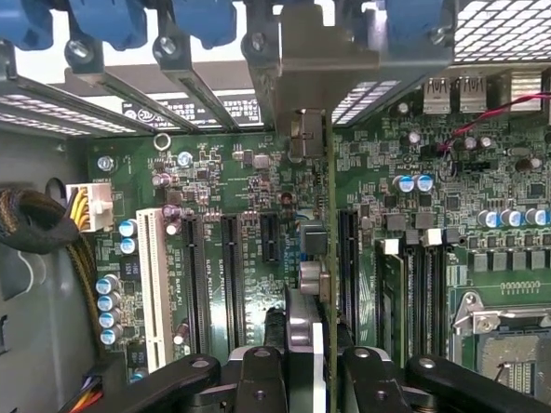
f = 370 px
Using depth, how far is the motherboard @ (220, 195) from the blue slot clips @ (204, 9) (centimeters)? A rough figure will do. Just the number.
13
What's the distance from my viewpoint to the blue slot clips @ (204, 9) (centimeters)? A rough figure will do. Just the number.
7
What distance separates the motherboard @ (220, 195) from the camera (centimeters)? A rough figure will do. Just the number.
19
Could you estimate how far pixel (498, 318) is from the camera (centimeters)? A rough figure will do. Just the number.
19
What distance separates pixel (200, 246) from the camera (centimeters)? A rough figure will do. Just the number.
19
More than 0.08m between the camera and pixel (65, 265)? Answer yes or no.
yes
